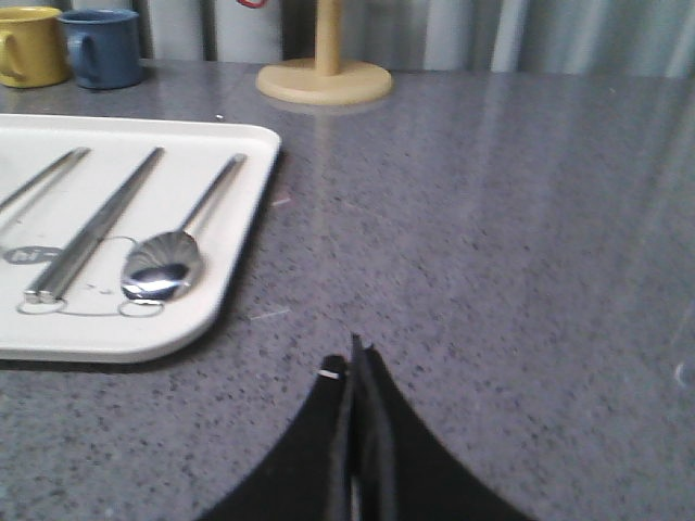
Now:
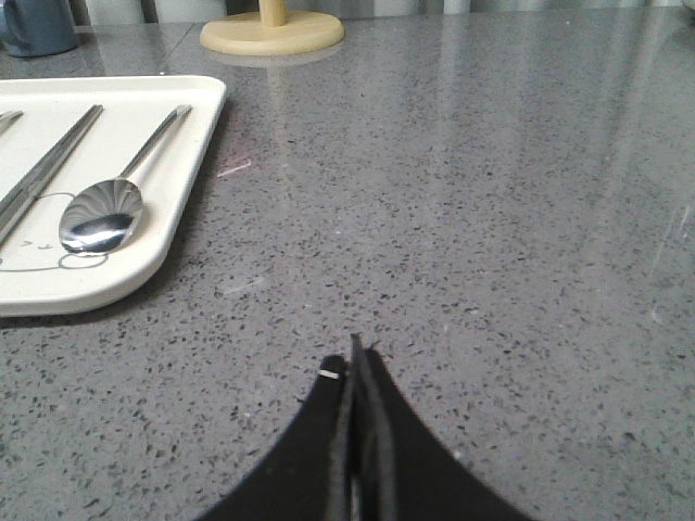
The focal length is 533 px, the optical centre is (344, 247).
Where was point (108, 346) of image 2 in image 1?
[160, 398]
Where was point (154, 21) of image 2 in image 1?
[214, 59]
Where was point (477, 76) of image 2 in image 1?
[519, 142]
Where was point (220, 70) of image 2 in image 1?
[274, 116]
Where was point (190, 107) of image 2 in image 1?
[245, 157]
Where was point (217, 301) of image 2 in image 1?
[262, 359]
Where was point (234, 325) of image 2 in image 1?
[276, 385]
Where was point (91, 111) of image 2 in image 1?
[153, 153]
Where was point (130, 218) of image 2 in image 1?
[186, 269]
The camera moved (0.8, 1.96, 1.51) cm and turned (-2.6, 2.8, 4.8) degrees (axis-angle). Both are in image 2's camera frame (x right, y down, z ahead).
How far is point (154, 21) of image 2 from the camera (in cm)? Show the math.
Same point in image 1: (214, 59)
Lens distortion: small
With the camera's turn undone = (214, 59) rotated by (2.6, -2.8, -4.8) degrees = (167, 42)
Disparity in y = 42 − 21 = 21 px
Pixels from centre = 42 − 247 = -205 px
Depth = (focal length × move down − pixels from centre × move ahead) / disparity = (533 × 1.96 − (-205) × 1.51) / 21 = (1044.68 − (-309.55)) / 21 = 1354.23 / 21 = 64.5 cm
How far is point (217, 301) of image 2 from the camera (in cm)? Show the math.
Same point in image 1: (262, 359)
Lens distortion: small
With the camera's turn undone = (262, 359) rotated by (2.6, -2.8, -4.8) degrees = (245, 342)
Disparity in y = 342 − 301 = 41 px
Pixels from centre = 342 − 247 = 95 px
Depth = (focal length × move down − pixels from centre × move ahead) / disparity = (533 × 1.96 − 95 × 1.51) / 41 = (1044.68 − 143.45) / 41 = 901.23 / 41 = 22.0 cm
